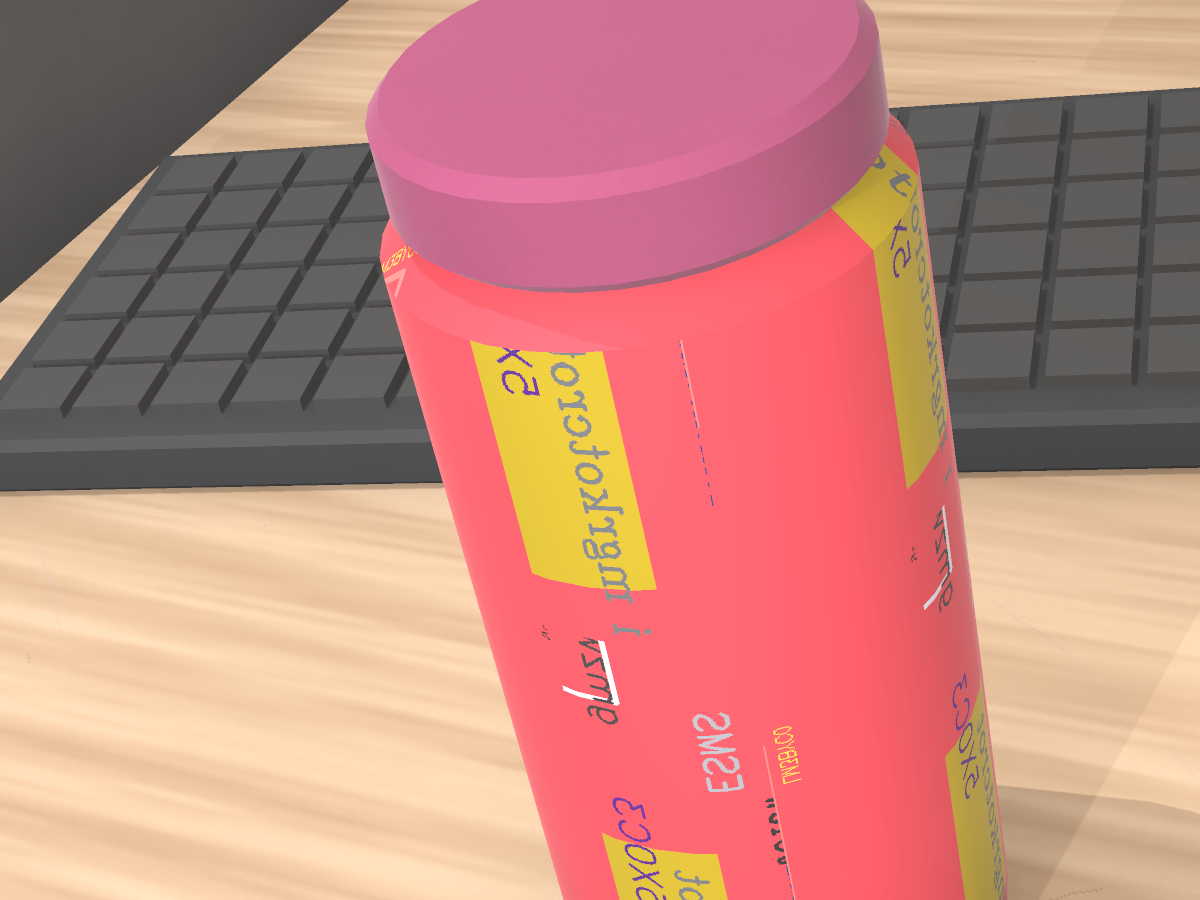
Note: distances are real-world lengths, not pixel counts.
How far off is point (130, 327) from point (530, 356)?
27.7cm

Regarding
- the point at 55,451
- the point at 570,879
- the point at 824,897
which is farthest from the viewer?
the point at 55,451

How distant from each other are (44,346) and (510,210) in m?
0.291

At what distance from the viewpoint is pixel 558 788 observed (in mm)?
309

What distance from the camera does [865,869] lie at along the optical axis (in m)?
0.304

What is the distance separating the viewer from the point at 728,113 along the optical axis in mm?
251

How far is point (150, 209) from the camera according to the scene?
0.561 m

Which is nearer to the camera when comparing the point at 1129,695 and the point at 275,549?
the point at 1129,695

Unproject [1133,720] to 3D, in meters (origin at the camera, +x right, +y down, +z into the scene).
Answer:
(0.089, 0.045, 0.376)

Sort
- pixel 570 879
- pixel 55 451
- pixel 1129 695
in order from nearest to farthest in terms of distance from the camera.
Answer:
1. pixel 570 879
2. pixel 1129 695
3. pixel 55 451

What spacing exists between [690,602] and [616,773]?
34 mm

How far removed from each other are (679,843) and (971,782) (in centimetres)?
4.5

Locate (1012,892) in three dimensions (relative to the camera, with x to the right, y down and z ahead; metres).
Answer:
(0.064, 0.069, 0.350)

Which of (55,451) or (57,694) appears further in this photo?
(55,451)

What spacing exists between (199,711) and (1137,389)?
0.614 feet

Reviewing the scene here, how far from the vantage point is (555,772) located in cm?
30.7

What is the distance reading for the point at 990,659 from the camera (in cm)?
39.4

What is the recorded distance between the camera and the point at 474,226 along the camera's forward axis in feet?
0.830

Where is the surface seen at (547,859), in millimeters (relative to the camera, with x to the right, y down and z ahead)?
(-9, 68, 375)

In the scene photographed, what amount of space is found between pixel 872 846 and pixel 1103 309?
175mm

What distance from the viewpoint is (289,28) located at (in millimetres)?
665

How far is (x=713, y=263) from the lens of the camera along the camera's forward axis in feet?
0.824

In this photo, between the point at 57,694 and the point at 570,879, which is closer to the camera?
the point at 570,879
